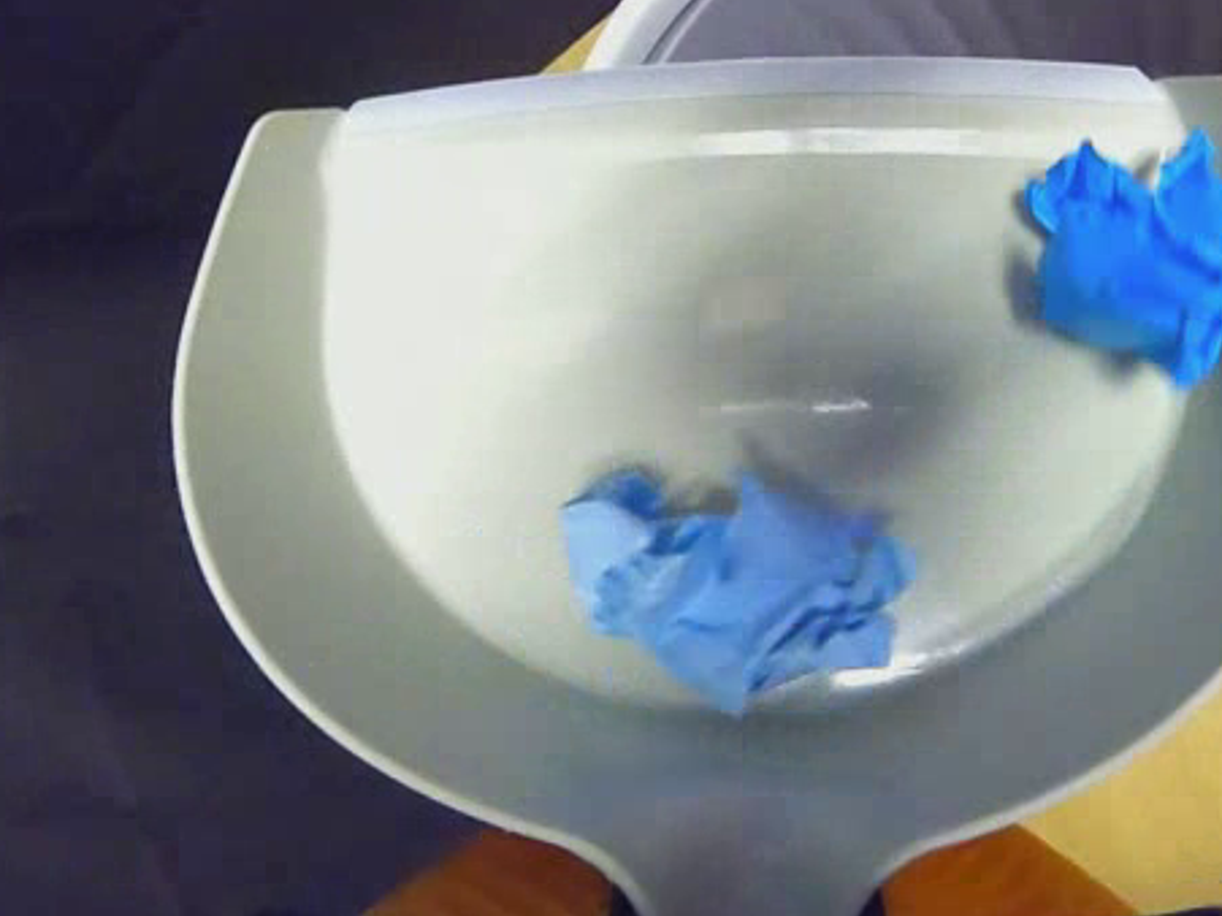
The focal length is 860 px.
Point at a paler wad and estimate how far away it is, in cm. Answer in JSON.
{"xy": [732, 584], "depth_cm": 13.6}
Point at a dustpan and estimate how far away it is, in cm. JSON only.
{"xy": [746, 405], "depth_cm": 14.8}
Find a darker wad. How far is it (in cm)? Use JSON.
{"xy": [1150, 258], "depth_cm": 12.9}
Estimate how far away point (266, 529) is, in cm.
12.6
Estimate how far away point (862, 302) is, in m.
0.146
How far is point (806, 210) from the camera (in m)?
0.146
